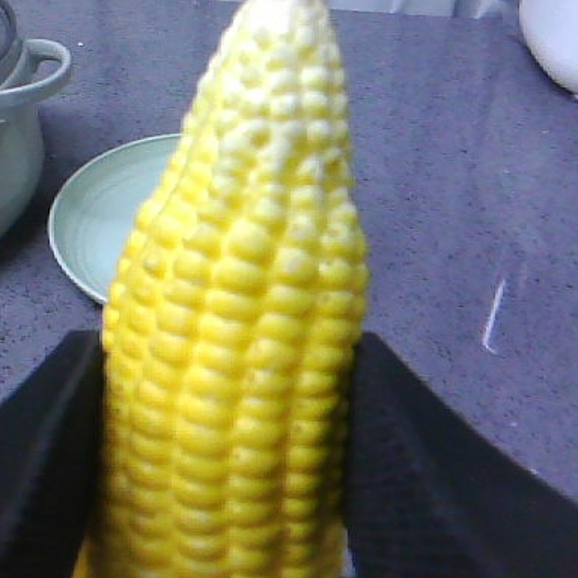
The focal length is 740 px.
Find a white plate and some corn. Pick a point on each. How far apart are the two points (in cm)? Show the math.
White plate: pixel (97, 205), depth ≈ 53.8 cm
Corn: pixel (237, 306), depth ≈ 10.0 cm
Gap across the image ≈ 9.6 cm
Depth gap = 53.8 - 10.0 = 43.8 cm
Straight-line distance = √(gap across the image² + depth gap²) = √(9.6² + 43.8²) = 44.8 cm
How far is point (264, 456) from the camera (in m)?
0.101
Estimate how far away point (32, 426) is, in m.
0.085
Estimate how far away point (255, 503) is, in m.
0.102
